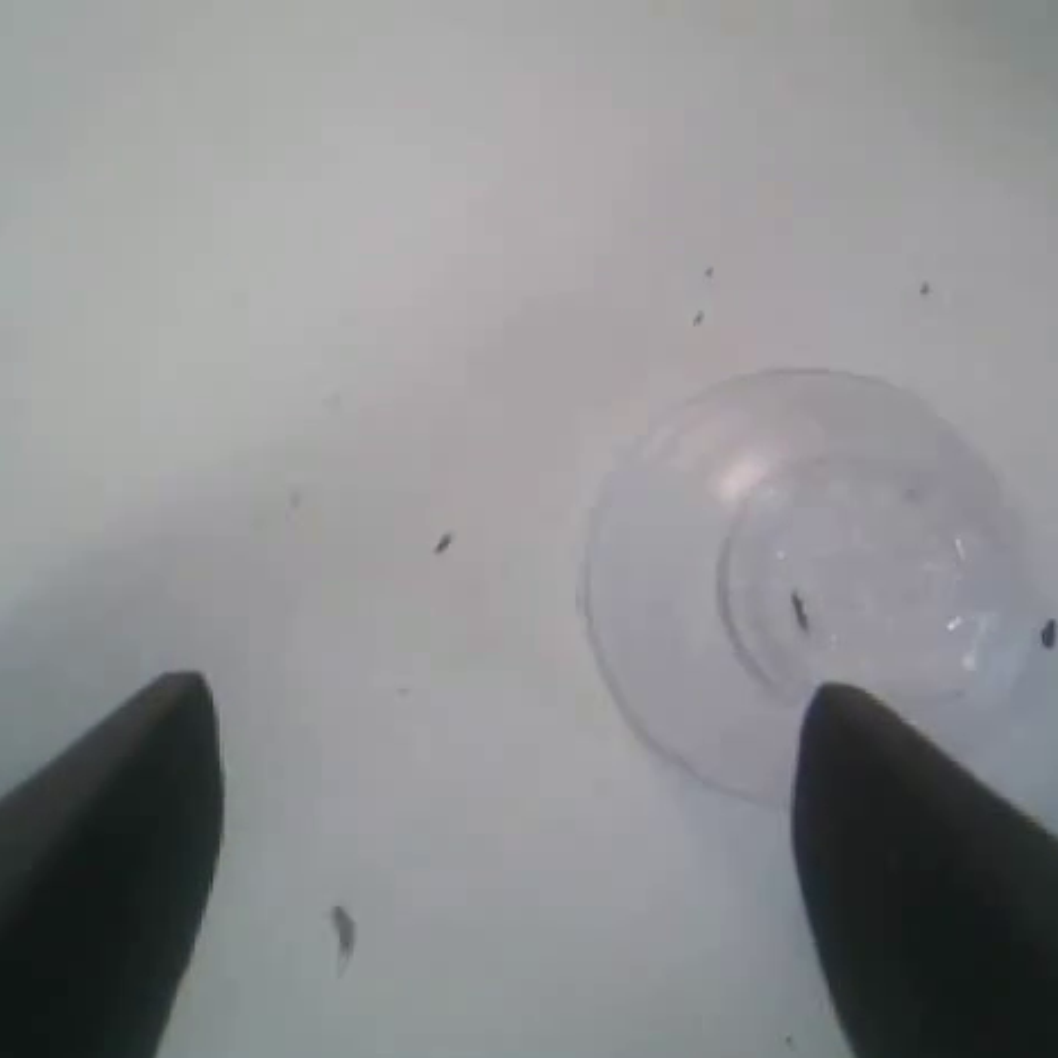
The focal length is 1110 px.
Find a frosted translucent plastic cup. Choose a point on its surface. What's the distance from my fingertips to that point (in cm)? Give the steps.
Where the fingertips would meet: pixel (514, 808), depth ≈ 12.0 cm
Frosted translucent plastic cup: pixel (803, 533), depth ≈ 24.0 cm
Forward = object depth − fingertip depth = 24.0 − 12.0 = 12.0 cm
Right of the fingertips ≈ 6.3 cm
Down from the fingertips ≈ -2.5 cm
Total distance = √(forward² + right² + down²) = √(12.0² + 6.3² + (-2.5)²) = 13.8 cm
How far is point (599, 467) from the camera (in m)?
0.244
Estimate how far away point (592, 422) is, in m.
0.245
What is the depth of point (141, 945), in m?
0.098
